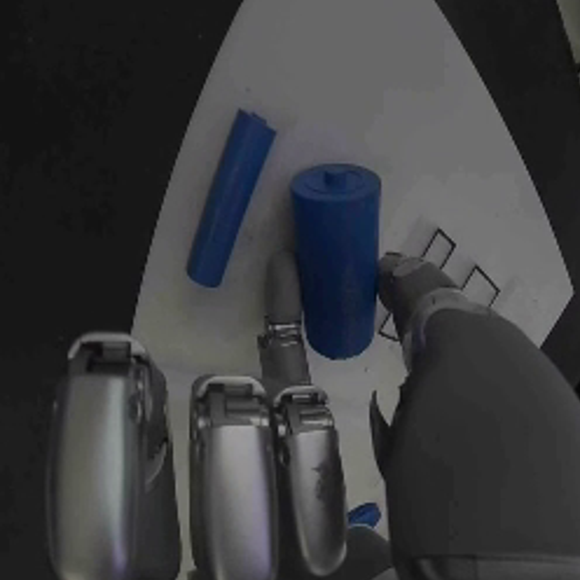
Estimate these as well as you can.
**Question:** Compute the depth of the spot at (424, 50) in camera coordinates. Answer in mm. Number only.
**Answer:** 116

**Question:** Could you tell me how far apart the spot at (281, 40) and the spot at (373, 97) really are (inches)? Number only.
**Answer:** 1.6

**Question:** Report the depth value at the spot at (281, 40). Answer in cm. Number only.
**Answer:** 10.0

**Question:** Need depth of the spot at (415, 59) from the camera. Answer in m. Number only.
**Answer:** 0.117

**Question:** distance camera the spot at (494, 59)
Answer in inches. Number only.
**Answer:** 5.0

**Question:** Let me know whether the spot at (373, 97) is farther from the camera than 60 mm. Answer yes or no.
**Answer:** Yes

